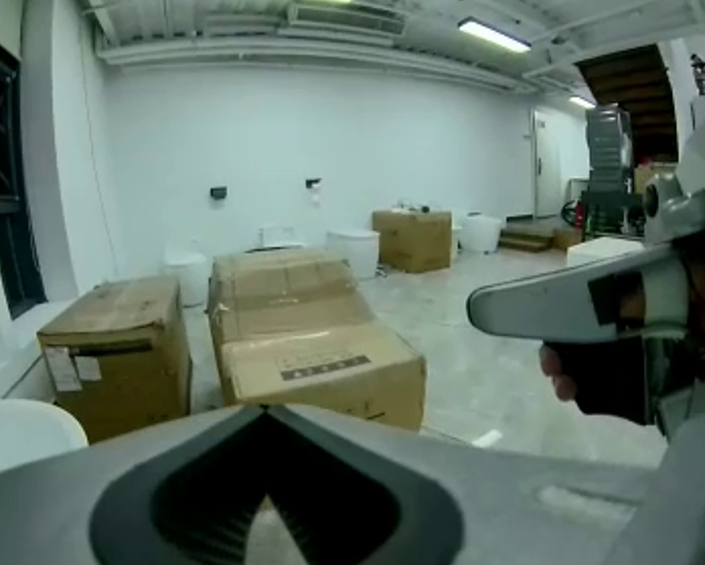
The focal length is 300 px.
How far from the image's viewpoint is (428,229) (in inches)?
127.28

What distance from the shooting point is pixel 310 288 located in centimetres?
110.8

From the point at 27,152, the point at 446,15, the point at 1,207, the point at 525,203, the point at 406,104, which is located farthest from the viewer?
the point at 525,203

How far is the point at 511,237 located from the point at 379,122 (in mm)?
2582

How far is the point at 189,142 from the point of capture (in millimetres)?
2474

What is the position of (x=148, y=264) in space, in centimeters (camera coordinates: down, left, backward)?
(-15.5, 194.5, -252.5)

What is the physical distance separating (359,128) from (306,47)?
109.2 cm

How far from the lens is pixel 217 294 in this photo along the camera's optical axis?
97.9 cm

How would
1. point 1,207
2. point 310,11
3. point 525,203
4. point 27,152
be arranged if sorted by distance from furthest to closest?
point 525,203, point 310,11, point 27,152, point 1,207

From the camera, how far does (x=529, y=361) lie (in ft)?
5.317

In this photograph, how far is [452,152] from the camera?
13.371ft

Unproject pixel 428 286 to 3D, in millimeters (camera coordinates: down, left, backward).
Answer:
(39, -689, -2893)

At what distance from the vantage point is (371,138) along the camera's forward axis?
343.6 centimetres

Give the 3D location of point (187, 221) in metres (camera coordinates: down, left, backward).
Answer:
(-0.591, 1.580, -2.643)

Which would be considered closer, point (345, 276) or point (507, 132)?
point (345, 276)

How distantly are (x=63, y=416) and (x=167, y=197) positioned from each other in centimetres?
264.6

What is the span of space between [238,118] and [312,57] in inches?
43.52

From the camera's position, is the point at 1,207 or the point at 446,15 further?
the point at 446,15

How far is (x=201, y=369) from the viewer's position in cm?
149.5

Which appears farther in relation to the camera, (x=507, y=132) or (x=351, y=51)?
(x=507, y=132)

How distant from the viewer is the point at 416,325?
2.104m

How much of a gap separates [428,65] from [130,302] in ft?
12.780

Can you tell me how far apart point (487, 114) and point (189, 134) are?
4.165 metres
